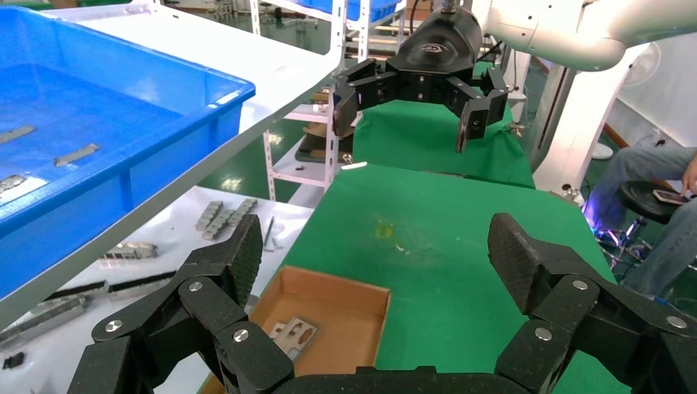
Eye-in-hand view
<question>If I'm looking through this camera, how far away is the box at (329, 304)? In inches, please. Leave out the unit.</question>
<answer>23.2</answer>
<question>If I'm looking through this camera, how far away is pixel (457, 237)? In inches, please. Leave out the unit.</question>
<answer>29.8</answer>
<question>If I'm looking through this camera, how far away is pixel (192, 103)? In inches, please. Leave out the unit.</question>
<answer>17.6</answer>
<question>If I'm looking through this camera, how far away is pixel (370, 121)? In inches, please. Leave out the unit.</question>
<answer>57.2</answer>
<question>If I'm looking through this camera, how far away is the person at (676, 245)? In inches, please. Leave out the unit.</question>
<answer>59.7</answer>
